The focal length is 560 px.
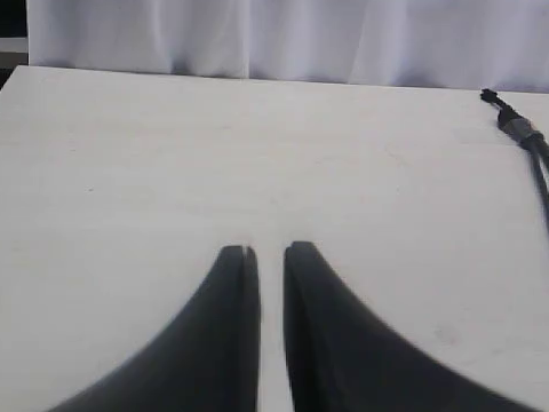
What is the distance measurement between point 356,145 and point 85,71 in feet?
1.114

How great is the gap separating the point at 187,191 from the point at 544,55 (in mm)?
498

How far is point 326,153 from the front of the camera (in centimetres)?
57.8

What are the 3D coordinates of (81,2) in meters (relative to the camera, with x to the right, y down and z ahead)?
(-0.218, -0.229, 0.620)

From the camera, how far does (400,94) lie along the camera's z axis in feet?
2.302

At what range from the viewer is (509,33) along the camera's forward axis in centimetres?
68.5

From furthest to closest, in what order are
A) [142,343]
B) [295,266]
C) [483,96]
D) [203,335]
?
1. [483,96]
2. [142,343]
3. [295,266]
4. [203,335]

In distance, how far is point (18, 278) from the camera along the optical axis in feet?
1.350

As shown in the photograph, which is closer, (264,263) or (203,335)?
(203,335)

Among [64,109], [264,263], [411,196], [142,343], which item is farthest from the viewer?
[64,109]

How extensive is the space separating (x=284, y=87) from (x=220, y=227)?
0.897ft

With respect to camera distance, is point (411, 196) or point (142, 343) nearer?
point (142, 343)

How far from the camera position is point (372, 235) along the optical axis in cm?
48.6

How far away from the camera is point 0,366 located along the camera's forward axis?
35.5 centimetres

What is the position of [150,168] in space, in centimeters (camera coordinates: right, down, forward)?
(-11.8, -3.5, 53.0)

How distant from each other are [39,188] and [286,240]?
0.726 ft

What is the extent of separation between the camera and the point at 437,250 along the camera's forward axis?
47.8 centimetres

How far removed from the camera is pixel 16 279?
41.0 centimetres

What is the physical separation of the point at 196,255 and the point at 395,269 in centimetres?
15.8

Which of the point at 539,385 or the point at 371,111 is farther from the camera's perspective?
the point at 371,111

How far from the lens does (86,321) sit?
0.387 meters

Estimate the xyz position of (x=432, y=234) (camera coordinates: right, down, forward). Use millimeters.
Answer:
(137, 24, 495)

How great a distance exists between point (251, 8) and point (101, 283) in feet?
1.231
